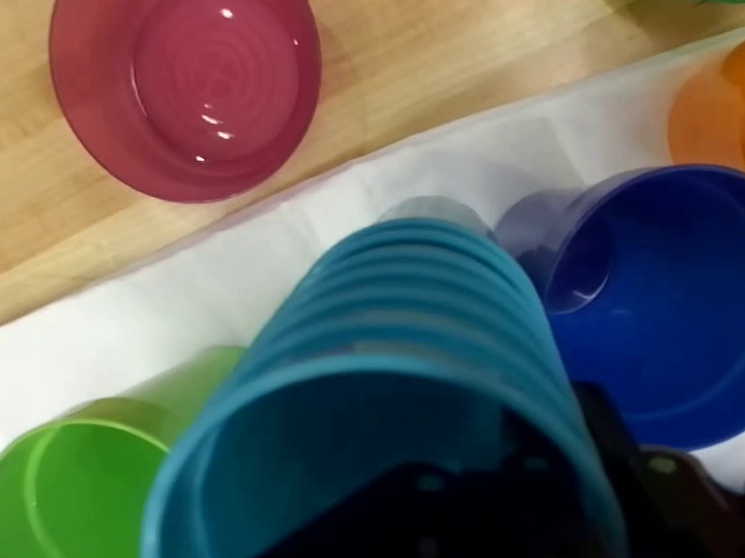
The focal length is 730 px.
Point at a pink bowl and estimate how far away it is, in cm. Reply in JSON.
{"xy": [185, 71], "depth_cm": 36.4}
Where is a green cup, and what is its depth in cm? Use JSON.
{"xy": [70, 476], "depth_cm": 29.8}
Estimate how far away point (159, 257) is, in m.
0.38
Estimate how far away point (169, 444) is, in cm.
25.0
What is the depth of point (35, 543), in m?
0.28
